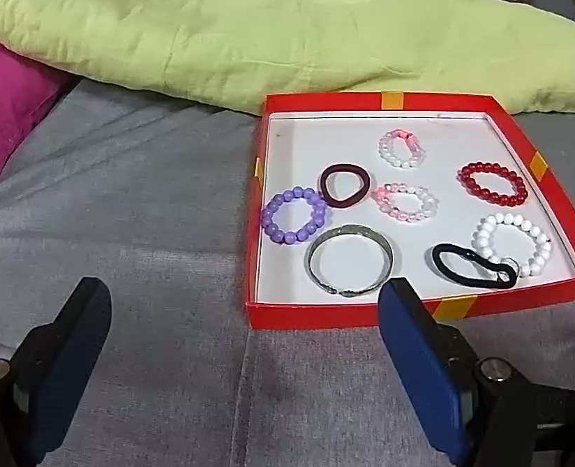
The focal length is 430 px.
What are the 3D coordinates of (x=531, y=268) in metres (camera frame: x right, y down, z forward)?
(0.186, 0.032, 0.289)

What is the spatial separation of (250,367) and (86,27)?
1.281 feet

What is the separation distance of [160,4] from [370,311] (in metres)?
0.431

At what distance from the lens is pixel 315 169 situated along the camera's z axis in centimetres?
39.2

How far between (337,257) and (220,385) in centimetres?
12.8

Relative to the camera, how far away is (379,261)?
313 mm

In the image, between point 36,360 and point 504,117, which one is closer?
point 36,360

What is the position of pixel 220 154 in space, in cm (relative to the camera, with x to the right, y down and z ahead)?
(-6.7, -7.9, 42.0)

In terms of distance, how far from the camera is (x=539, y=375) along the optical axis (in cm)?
23.8

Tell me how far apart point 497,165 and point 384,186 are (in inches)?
4.82

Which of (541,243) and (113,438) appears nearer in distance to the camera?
(113,438)

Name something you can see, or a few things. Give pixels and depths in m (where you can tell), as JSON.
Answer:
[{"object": "red bead bracelet", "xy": [491, 182]}, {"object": "black hair tie", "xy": [472, 265]}, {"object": "maroon hair tie", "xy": [345, 184]}, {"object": "silver bangle", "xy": [349, 259]}, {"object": "red tray", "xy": [311, 313], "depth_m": 0.267}, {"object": "green blanket", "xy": [296, 33], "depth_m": 0.440}]

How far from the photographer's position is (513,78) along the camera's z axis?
0.446 meters

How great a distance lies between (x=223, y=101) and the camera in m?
0.457

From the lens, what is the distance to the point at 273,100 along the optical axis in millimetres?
445

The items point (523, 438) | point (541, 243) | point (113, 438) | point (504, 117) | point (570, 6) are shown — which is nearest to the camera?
point (523, 438)

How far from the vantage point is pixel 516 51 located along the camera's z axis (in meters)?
0.453

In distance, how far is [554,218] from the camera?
0.326 meters
